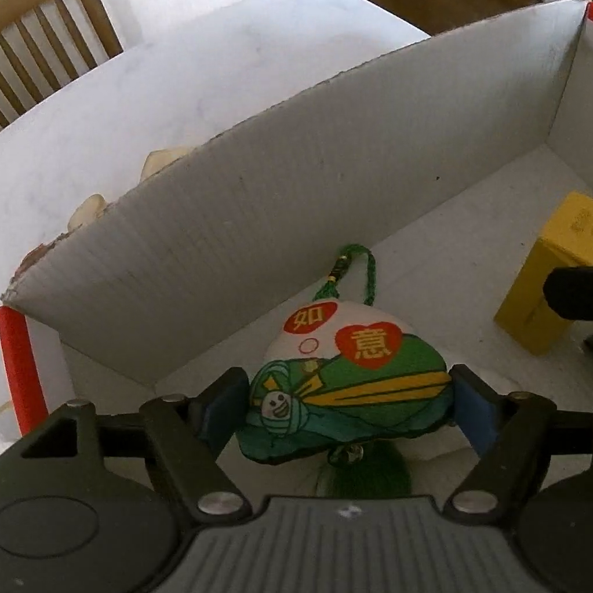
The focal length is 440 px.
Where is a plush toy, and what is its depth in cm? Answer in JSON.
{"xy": [348, 378], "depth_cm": 13.7}
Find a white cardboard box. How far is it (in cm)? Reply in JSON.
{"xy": [480, 124], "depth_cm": 19.8}
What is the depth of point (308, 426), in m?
0.13
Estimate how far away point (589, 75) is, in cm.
18.5
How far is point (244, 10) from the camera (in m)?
0.36
